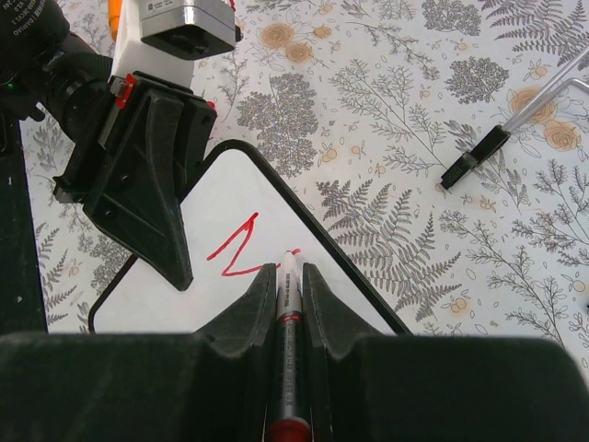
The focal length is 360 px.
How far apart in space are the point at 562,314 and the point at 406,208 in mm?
148

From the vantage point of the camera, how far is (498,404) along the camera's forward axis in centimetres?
3.7

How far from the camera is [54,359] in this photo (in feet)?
0.123

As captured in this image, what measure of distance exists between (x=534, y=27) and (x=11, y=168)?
61.5 cm

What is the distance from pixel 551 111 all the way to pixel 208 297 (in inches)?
14.14

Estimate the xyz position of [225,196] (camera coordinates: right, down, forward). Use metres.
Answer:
(-0.041, -0.017, 0.218)

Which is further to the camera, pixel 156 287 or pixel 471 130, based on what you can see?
pixel 471 130

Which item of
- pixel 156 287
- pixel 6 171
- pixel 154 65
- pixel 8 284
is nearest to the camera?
pixel 154 65

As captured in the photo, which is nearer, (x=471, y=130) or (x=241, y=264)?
(x=241, y=264)

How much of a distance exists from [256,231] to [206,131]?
86 mm

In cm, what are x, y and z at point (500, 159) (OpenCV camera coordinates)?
(19.2, -6.1, 33.6)

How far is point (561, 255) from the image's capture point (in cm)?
29.9

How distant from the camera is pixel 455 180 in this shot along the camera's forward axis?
0.314m

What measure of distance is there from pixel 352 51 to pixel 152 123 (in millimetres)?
283

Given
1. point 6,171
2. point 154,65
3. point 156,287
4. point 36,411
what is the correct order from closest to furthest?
point 36,411, point 154,65, point 156,287, point 6,171

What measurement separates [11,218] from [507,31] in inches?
22.97

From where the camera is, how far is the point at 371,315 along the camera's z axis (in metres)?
0.183

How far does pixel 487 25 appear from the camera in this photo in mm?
390

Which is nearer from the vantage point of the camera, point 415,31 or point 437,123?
point 437,123

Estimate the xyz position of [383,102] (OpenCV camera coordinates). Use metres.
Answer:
(0.092, -0.128, 0.377)

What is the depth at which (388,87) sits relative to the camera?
1.255 feet

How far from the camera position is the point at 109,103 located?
0.210 metres

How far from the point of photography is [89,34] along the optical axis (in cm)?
48.5
